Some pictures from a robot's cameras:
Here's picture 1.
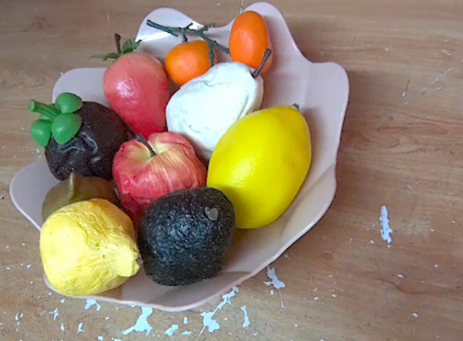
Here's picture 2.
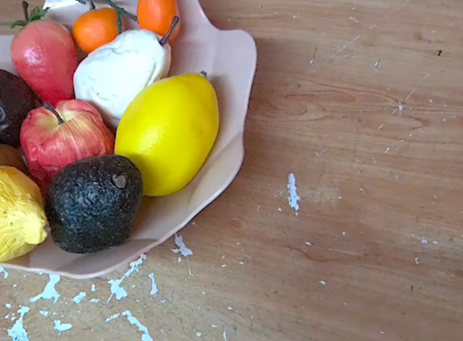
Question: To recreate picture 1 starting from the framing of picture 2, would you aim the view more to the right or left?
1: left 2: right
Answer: 1

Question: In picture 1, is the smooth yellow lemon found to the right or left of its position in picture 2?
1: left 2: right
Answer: 2

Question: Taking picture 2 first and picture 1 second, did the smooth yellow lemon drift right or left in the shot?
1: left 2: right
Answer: 2

